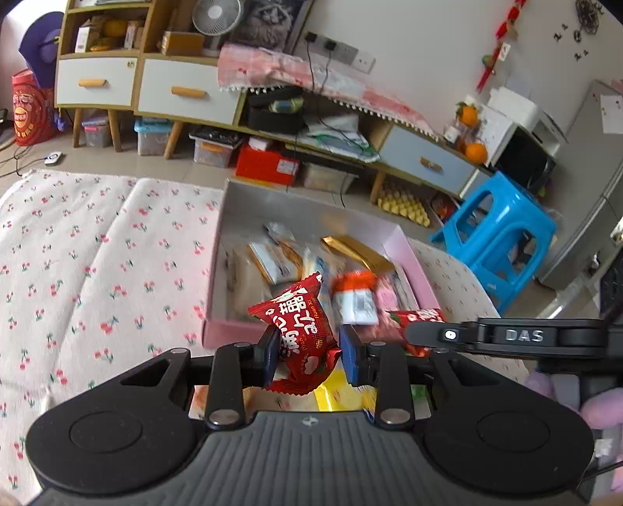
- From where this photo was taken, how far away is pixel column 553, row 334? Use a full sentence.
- Seen from the camera, pixel column 553, row 334 lies at a depth of 10.5 cm.
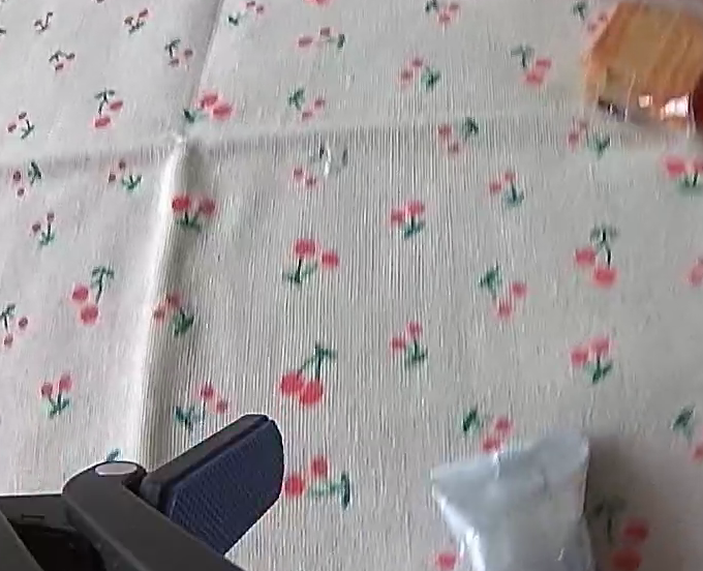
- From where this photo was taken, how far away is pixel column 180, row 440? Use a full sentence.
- Seen from the camera, pixel column 180, row 440 lies at a depth of 20.2 cm.
